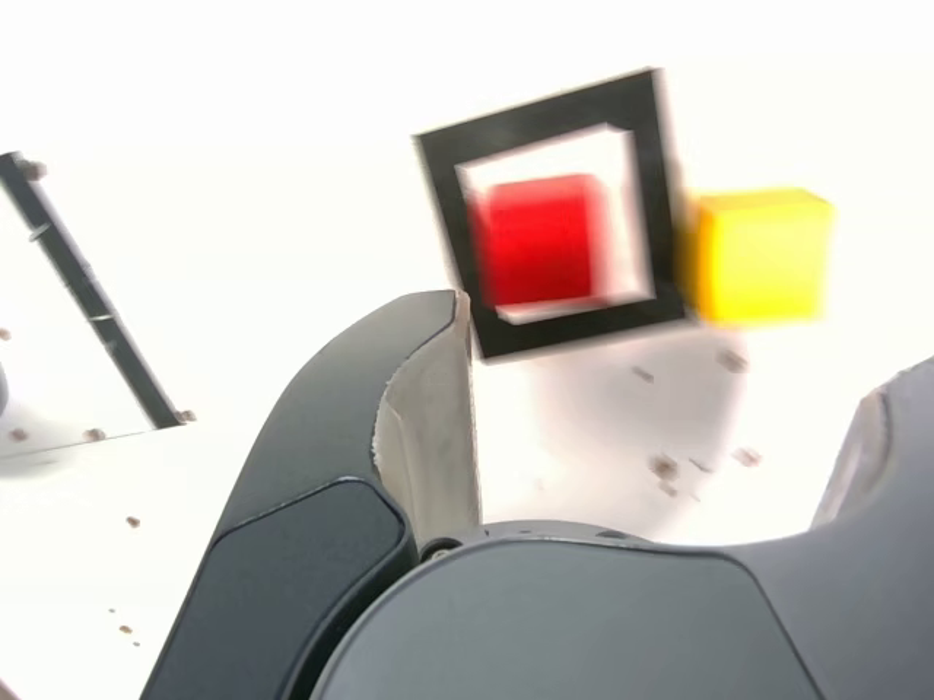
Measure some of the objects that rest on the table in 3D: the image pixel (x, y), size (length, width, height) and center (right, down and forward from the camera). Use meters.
yellow cube: [755, 257]; [0.040, 0.039, 0.041]; [0.103, -0.037, 0.209] m
red cube: [536, 241]; [0.043, 0.038, 0.041]; [0.027, -0.044, 0.216] m

